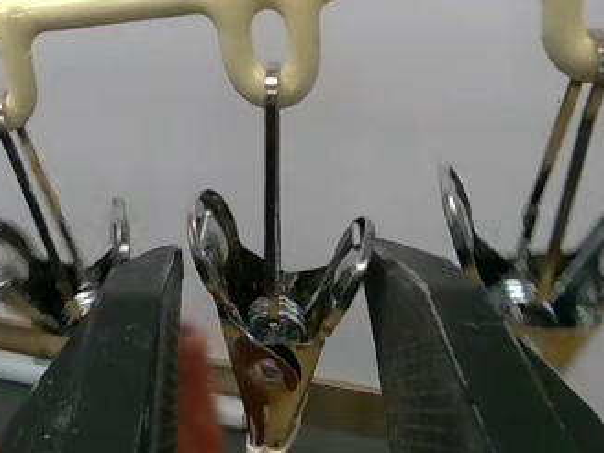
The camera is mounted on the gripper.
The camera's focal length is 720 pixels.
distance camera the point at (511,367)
7.4 cm
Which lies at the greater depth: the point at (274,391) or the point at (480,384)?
the point at (274,391)
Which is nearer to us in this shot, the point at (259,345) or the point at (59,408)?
the point at (59,408)
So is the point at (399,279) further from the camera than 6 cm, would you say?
yes
